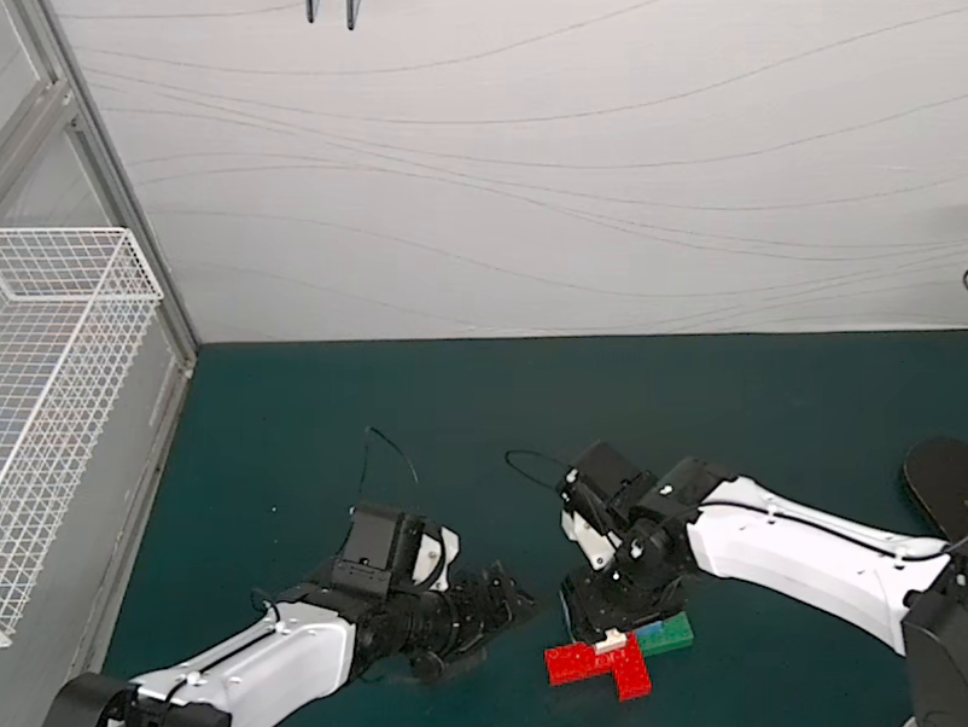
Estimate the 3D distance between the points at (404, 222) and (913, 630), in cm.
81.4
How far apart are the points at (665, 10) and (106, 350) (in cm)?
63.3
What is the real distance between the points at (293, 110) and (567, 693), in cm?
70.8
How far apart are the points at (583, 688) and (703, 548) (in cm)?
33.0
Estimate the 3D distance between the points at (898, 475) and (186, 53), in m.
0.94
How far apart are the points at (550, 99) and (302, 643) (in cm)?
66.1
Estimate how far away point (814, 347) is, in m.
1.22
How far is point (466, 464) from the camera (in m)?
0.84
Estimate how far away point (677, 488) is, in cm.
67.7
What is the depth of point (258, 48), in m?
0.94
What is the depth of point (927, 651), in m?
0.51
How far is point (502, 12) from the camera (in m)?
0.92
